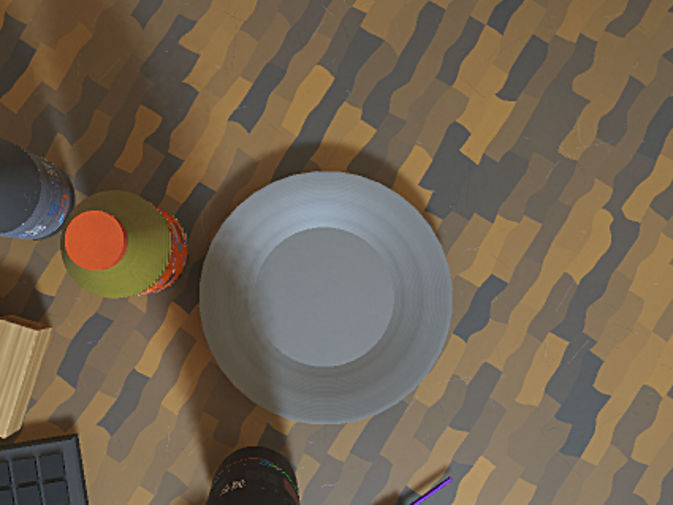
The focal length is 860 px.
### Given the bottle seen at (122, 246) and the plate seen at (325, 298), return the one closer to the camera.
The bottle

### Give the depth of the spot at (190, 496) relative to the camera. [centimetres]
Approximately 59.4 centimeters

### What's the range from the camera to the spot at (638, 125)? [centimetres]
Approximately 62.4 centimeters

### Along the viewing direction, how far away is the spot at (269, 344)? [centimetres]
Approximately 59.6 centimeters

### How much distance separates the camera from the spot at (13, 337)? [centimetres]
Approximately 55.2 centimeters

### Is the spot at (97, 160) at less than 100 centimeters from the camera?
Yes

### how far the plate seen at (325, 298) from the bottle seen at (122, 246)
[centimetres]
Approximately 20.7 centimeters

